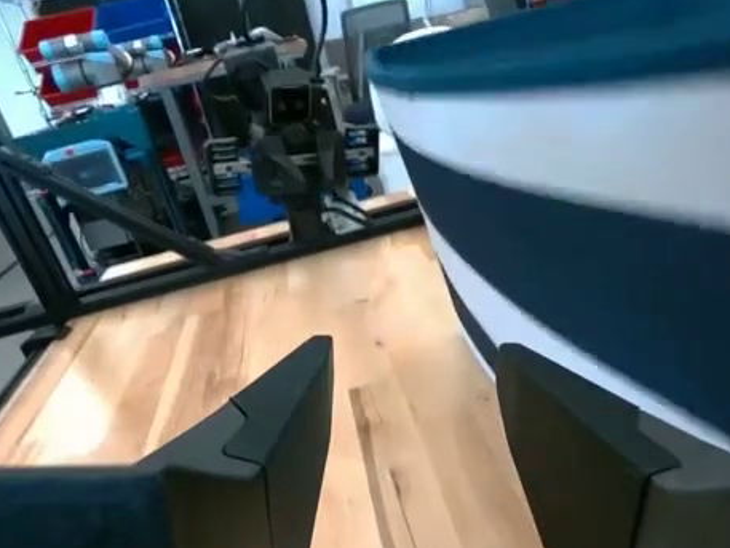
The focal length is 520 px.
Hey, which is nearer the camera, point column 170, row 150 or point column 499, row 66? Answer in JSON.
Answer:
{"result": "point column 499, row 66"}
How far away does point column 141, row 63 sit from the point where this was shot, in metres? Answer in JSON.
Answer:
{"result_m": 2.67}
Guess how far point column 155, row 187 is from the lens. Answer in metres. Answer in JSON.
Answer:
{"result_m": 2.60}
